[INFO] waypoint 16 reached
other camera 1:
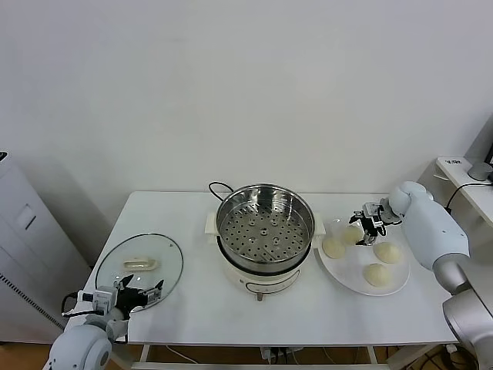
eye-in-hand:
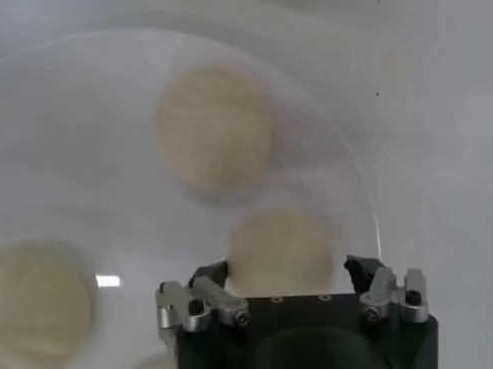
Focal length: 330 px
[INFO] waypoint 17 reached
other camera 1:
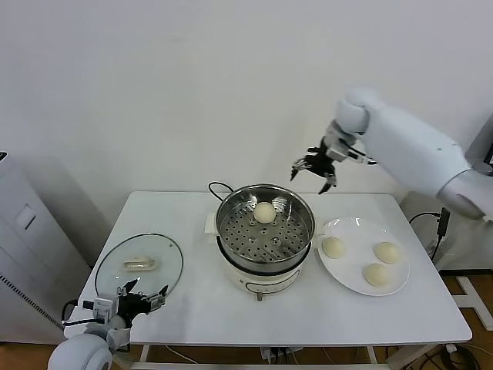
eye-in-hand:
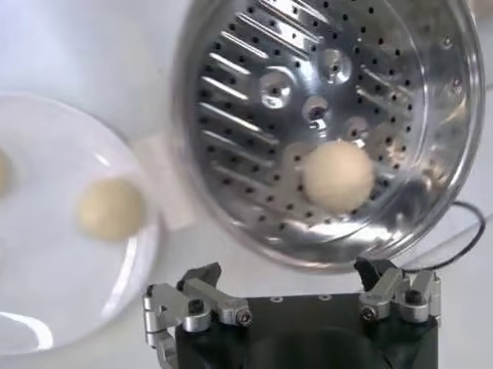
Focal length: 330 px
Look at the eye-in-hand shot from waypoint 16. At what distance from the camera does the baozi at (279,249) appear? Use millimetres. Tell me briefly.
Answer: 255 mm, roughly.
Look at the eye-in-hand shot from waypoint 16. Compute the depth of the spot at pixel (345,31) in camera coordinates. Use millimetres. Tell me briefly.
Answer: Estimated at 302 mm.
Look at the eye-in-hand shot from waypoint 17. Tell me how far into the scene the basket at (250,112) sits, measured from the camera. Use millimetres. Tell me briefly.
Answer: 334 mm, roughly.
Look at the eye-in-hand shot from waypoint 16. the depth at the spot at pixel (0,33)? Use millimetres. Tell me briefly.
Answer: That's 224 mm.
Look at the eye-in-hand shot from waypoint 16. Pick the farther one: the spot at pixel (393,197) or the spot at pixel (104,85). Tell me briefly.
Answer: The spot at pixel (393,197) is deeper.
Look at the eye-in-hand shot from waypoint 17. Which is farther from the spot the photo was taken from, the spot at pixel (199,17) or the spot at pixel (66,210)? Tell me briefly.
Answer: The farther one is the spot at pixel (66,210).
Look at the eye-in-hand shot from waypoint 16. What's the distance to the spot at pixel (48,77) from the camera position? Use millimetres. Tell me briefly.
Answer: 217 mm or so.
